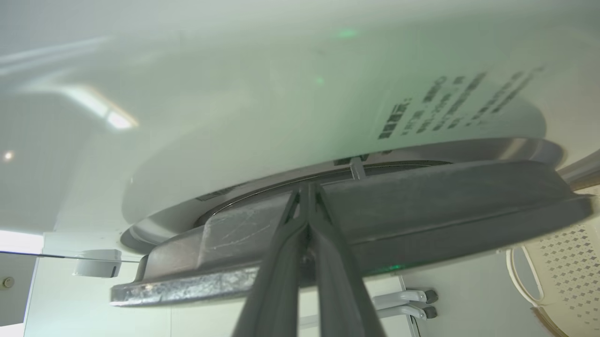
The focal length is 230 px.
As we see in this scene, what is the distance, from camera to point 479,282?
2.002ft

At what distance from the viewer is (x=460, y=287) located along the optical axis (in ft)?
2.27

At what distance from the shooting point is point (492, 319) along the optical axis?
1.867ft
